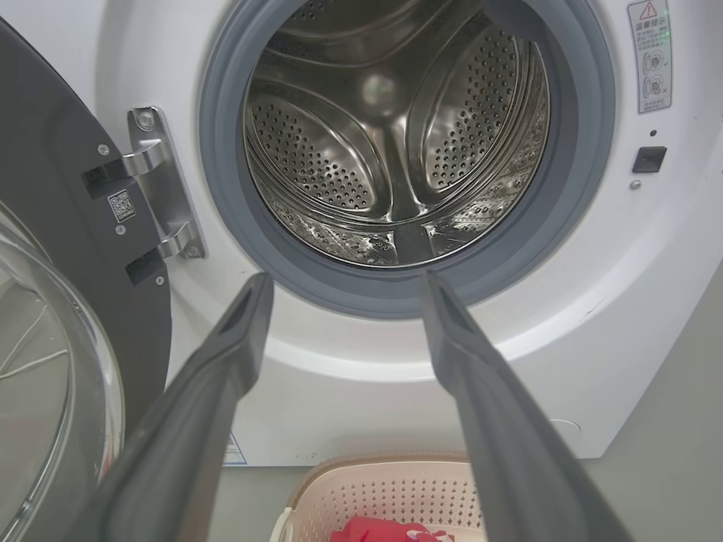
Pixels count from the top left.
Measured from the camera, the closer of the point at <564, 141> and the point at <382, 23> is the point at <564, 141>.
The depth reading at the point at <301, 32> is 22.4 in.
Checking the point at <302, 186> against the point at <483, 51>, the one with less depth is the point at <483, 51>.
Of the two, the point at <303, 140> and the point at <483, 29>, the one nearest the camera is the point at <483, 29>.
